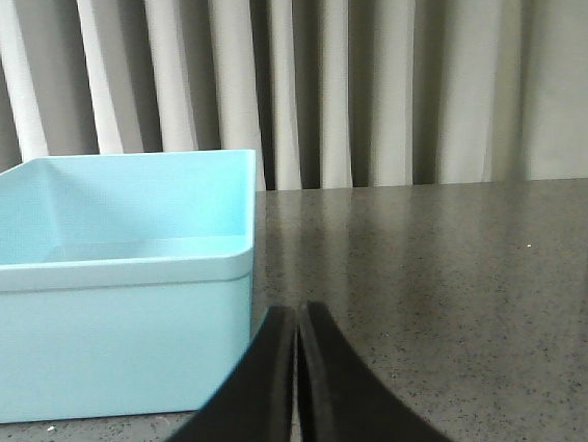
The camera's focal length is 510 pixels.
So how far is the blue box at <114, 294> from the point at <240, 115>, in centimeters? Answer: ~51.2 cm
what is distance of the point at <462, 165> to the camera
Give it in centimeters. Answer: ~77.2 cm
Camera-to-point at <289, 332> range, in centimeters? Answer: ~10.2 cm
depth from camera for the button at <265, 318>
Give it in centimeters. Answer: button not found
